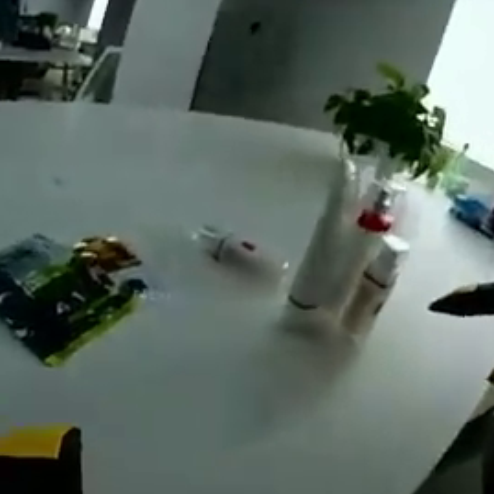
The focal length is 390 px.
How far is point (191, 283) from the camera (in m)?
0.409
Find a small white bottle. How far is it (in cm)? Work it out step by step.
Location: (377, 281)
Edges: (349, 331), (401, 239)
Size in pixels = sqrt((401 - 349)**2 + (331 - 239)**2) = 106 px
Real size ~ 10.7 cm
Depth = focal length * real size / size in pixels = 390 * 10.7 / 106 = 39.4 cm
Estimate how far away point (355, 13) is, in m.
2.619
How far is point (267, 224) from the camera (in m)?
0.609
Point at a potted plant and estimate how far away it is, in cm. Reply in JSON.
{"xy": [386, 125], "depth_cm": 104.8}
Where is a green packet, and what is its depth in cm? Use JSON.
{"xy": [59, 292], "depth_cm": 31.9}
